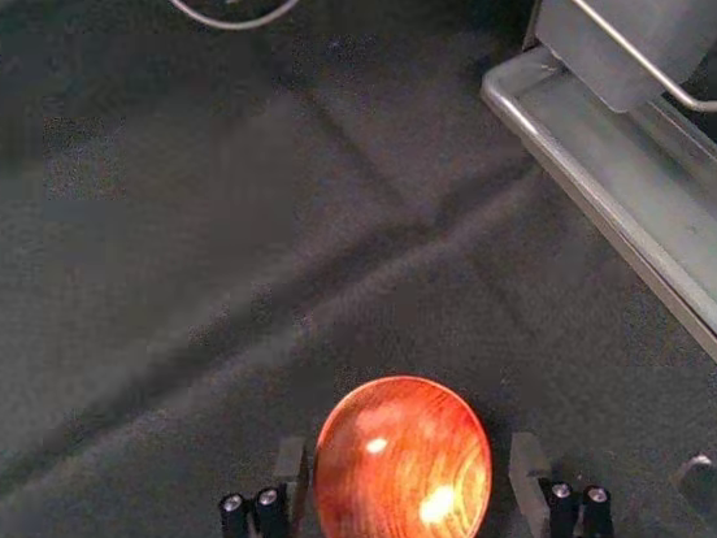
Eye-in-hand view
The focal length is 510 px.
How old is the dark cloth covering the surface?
Can't tell from the photo
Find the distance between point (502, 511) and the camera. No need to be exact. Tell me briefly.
Approximately 201 millimetres.
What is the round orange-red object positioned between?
It is between the two jaws of the gripper.
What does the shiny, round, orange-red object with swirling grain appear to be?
It appears to be a polished wooden bowl.
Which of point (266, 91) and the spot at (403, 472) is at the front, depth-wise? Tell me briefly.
Should be the spot at (403, 472).
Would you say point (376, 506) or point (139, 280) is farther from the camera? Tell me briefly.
Point (139, 280) is farther.
